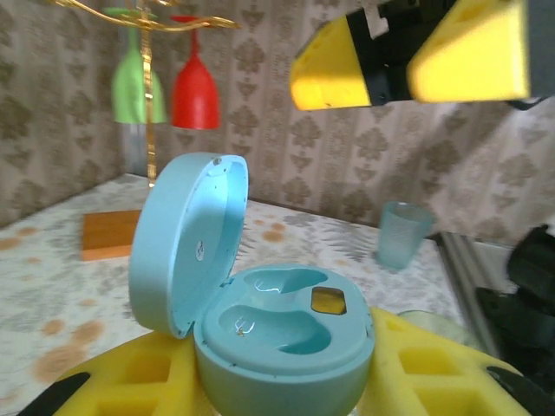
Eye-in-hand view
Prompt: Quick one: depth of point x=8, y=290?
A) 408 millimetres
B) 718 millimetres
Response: A

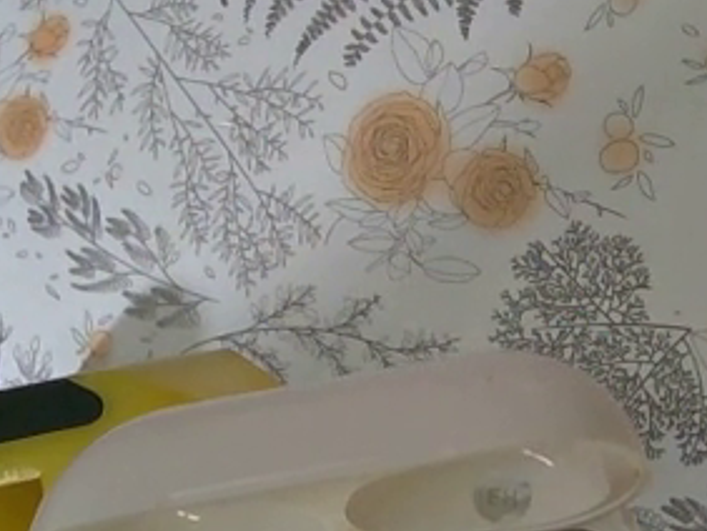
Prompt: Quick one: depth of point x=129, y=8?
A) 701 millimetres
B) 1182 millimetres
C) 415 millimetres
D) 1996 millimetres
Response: C

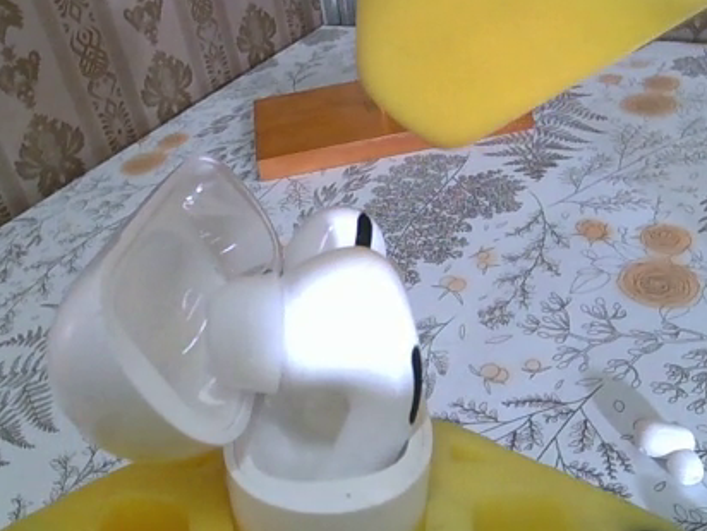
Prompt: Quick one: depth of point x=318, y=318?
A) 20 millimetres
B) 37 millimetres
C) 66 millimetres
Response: C

